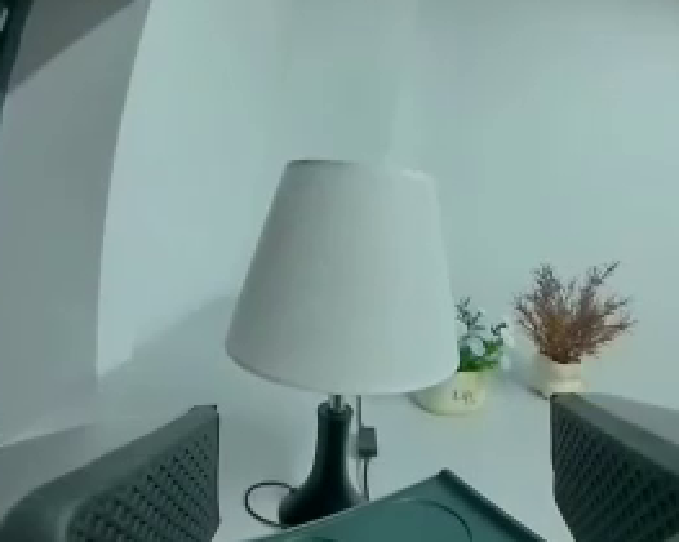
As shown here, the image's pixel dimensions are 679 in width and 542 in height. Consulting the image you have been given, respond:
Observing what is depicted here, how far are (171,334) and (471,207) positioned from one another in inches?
35.40

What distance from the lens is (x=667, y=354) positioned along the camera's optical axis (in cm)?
113.0

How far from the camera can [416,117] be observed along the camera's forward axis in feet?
3.696

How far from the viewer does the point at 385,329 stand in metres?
0.277

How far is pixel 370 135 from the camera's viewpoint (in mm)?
1019

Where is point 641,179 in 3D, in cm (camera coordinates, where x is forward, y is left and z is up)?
(105.6, -101.0, 27.4)

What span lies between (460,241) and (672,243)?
2.531ft

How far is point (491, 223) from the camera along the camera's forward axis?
1153mm

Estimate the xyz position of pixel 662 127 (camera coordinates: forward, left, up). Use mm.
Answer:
(1012, -1107, 453)

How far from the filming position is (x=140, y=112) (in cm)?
53.1

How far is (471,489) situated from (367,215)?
0.924ft

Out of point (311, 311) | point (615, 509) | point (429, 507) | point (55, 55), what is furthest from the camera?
point (55, 55)

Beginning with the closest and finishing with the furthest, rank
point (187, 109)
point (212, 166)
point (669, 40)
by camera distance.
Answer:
point (187, 109) → point (212, 166) → point (669, 40)

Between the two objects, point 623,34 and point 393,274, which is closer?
point 393,274

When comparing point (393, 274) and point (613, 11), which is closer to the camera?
point (393, 274)

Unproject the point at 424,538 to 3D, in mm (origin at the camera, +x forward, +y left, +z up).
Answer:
(297, -65, -224)

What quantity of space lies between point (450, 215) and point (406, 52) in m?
0.511

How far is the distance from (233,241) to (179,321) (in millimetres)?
283

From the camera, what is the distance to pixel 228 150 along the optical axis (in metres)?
0.868

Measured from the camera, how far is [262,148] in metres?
1.059

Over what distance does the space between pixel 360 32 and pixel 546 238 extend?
2.823 feet

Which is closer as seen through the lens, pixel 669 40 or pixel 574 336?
pixel 574 336

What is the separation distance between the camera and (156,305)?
28.16 inches
